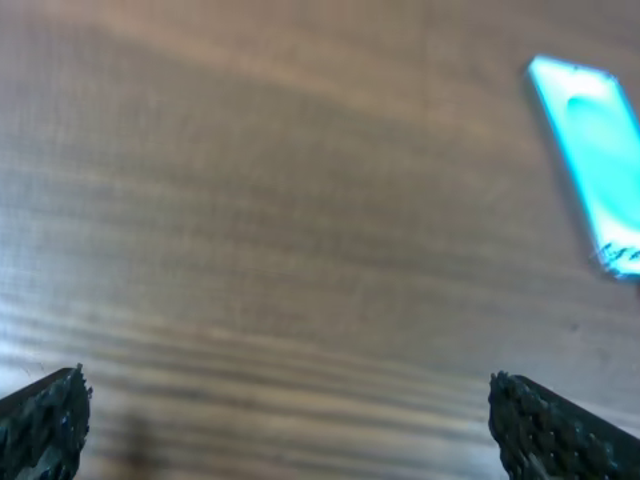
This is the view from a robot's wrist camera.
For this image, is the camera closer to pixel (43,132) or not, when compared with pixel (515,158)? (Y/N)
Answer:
Y
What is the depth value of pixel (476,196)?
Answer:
around 0.210 m
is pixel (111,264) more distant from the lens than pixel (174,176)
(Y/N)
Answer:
N
